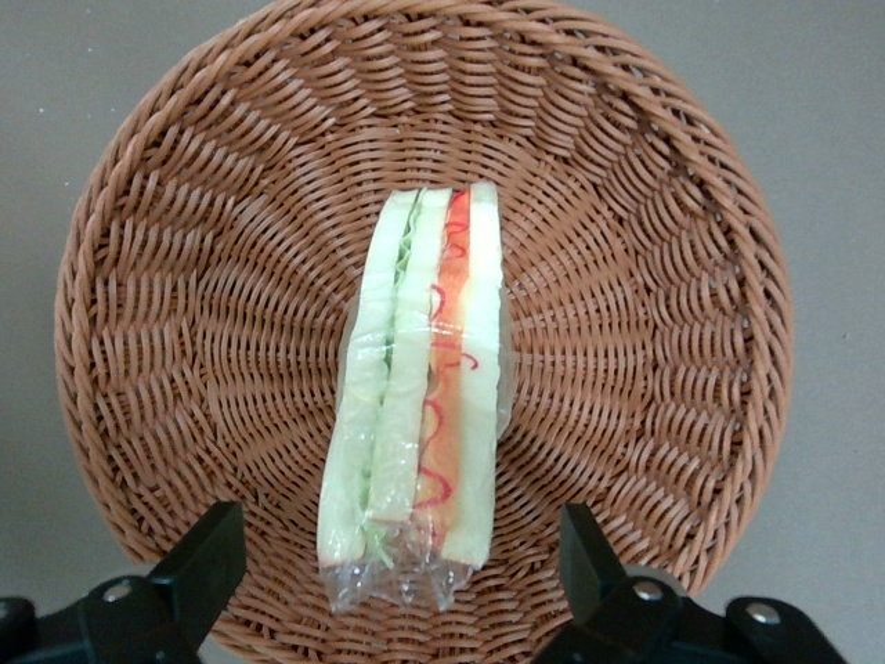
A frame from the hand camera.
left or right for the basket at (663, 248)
right
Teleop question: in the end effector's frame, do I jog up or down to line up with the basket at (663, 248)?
up
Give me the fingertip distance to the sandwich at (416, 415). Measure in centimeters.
3.1 centimeters
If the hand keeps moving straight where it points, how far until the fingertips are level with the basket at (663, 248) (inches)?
3.0 inches
